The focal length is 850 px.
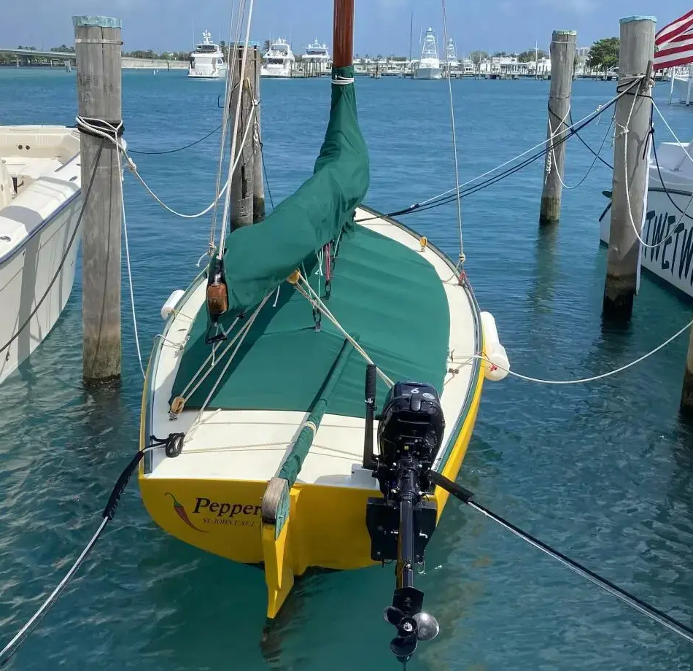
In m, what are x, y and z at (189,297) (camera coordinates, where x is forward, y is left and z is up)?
(8.41, 1.56, 0.37)

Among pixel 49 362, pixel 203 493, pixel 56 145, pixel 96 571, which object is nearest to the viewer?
pixel 203 493

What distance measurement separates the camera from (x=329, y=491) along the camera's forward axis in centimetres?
508

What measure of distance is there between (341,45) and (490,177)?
19507mm

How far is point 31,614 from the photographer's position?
587cm

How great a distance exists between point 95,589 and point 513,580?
3.06 meters

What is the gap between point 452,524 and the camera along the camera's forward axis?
6.93 metres

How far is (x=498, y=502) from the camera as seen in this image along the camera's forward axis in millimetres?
7361

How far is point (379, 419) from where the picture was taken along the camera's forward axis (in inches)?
214

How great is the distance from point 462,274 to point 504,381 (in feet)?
5.01

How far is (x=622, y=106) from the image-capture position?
10.6 metres

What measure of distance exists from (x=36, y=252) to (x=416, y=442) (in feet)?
20.7

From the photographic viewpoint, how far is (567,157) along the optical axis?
109ft

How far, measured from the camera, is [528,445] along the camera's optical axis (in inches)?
331

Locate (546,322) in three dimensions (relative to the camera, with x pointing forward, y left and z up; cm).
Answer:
(1225, -292, 20)

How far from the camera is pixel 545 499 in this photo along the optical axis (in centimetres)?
742

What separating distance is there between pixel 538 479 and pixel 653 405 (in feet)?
7.41

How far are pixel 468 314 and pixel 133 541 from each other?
150 inches

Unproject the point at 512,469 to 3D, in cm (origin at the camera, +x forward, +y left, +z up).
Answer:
(793, -156, -126)

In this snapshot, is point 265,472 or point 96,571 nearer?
point 265,472

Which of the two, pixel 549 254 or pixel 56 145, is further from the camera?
pixel 549 254

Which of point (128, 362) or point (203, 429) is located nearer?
point (203, 429)

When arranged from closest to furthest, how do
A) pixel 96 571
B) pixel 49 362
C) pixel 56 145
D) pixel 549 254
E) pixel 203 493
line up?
pixel 203 493 → pixel 96 571 → pixel 49 362 → pixel 56 145 → pixel 549 254
